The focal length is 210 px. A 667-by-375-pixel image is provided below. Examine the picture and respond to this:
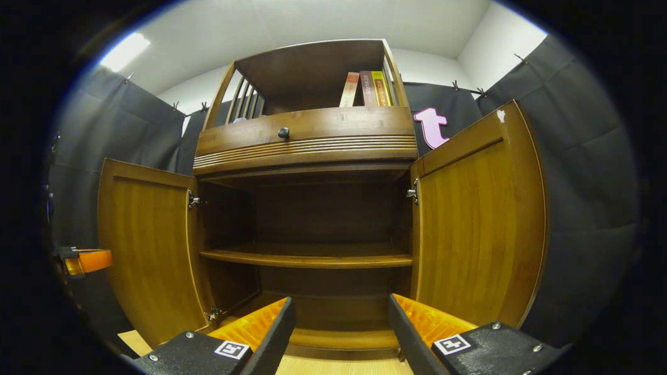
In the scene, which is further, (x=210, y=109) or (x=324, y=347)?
(x=210, y=109)

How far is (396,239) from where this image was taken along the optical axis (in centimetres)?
66.9

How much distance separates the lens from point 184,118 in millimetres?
1182

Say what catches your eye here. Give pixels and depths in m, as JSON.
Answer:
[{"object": "round dark knob", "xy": [284, 133], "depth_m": 0.427}]

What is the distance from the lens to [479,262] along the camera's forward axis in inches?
6.70

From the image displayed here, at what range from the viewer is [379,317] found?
57.9 centimetres

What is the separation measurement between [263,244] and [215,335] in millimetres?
679

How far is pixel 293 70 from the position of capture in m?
0.750

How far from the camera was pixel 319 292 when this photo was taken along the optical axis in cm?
78.7

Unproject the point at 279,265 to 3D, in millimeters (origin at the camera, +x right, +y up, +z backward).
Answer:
(-128, -203, -423)

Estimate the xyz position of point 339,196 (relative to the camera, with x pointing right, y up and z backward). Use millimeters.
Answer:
(23, -40, -815)

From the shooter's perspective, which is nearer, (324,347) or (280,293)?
(324,347)

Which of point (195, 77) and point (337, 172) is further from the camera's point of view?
point (195, 77)

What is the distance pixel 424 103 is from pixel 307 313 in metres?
1.364

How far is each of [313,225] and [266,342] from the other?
2.410 feet

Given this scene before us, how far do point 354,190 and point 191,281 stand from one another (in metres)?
0.694

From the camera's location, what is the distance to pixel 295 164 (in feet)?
1.421

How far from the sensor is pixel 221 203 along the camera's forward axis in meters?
0.599
